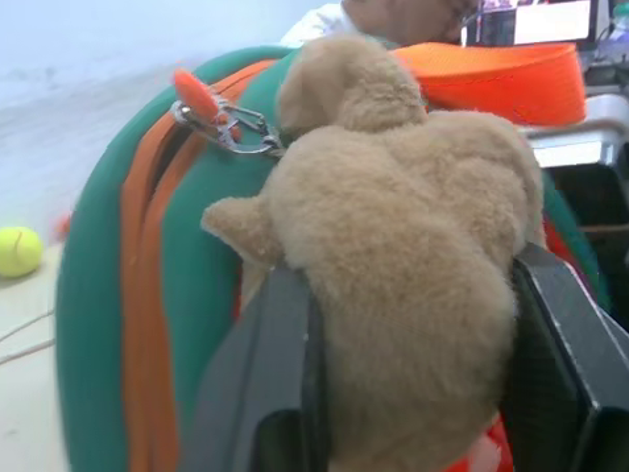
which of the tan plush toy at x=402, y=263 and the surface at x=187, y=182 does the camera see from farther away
the surface at x=187, y=182

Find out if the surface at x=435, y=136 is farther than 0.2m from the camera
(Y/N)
N

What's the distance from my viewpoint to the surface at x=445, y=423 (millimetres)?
74mm

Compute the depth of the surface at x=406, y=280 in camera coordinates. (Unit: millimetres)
73mm

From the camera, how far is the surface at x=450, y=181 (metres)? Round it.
0.08m

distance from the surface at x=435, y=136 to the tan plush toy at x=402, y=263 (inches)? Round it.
1in

